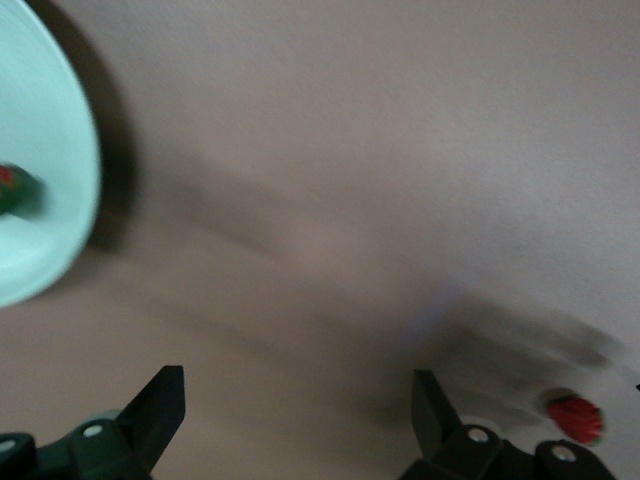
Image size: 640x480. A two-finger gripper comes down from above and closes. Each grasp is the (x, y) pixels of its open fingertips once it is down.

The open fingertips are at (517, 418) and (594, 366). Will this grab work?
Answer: No

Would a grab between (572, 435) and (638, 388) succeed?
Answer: No

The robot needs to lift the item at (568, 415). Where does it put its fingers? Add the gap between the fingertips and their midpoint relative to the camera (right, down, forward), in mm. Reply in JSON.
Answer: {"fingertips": [[532, 432], [608, 382]], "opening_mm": 67, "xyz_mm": [186, 124, 290]}

